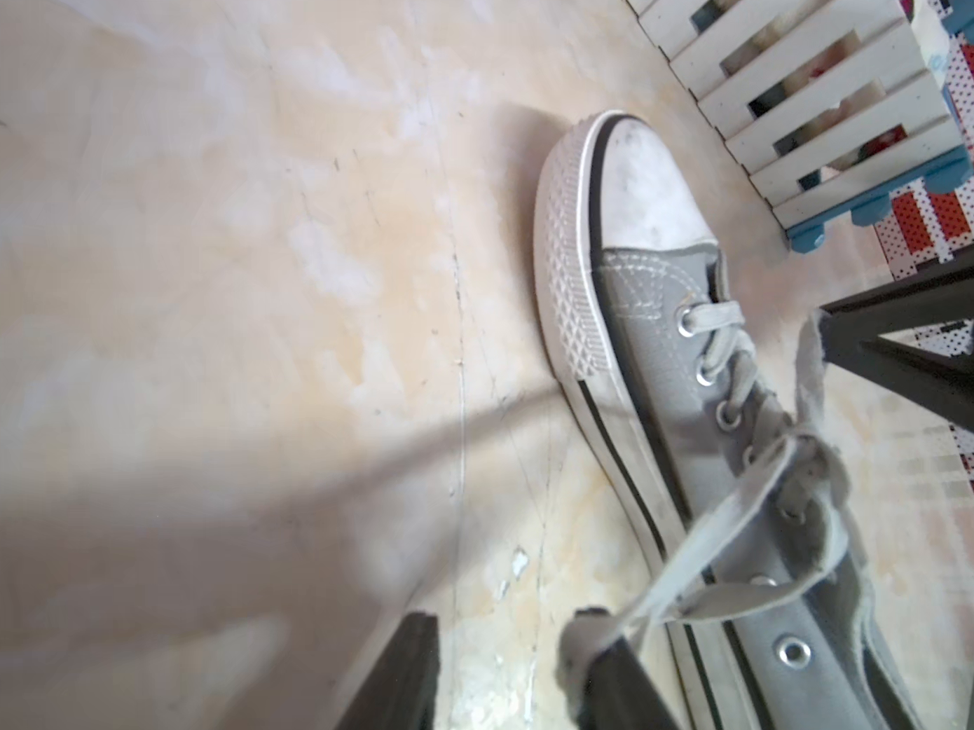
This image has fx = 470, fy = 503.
1. Give the depth of the grey canvas sneaker relative to the camera.
Close to 13.5 cm.
2. left or right to line up w/ the grey canvas sneaker?
I'm going with right.
3. In the wrist camera, up or down from the end effector centerline, how far is the grey canvas sneaker?
A correction of 4.5 cm down.
